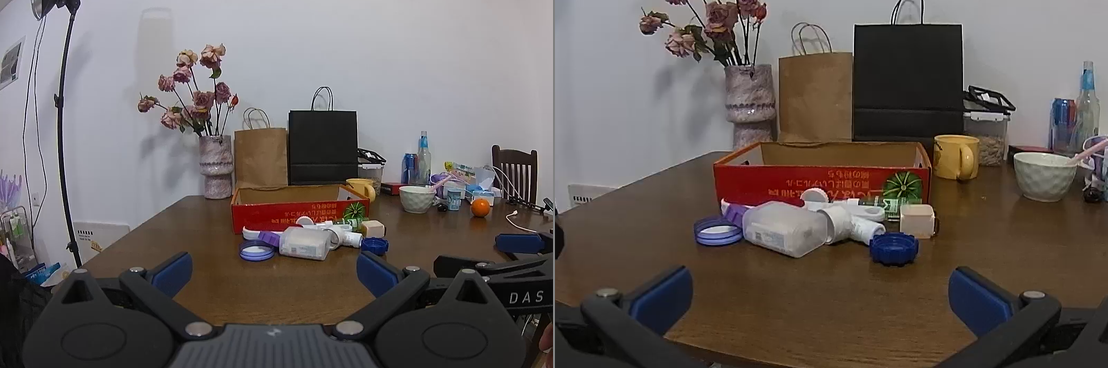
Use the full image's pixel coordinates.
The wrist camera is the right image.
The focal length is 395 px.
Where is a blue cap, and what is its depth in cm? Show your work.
Position in the image: (894, 249)
Endpoints: (868, 249), (918, 249)
Apparent size = 918 - 868 = 50 px
Real size ≈ 5.5 cm
Depth = focal length · real size / apparent size = 395 · 5.5 / 50 = 43.5 cm
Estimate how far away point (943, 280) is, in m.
0.38
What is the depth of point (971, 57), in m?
0.92
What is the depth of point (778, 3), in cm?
101.2
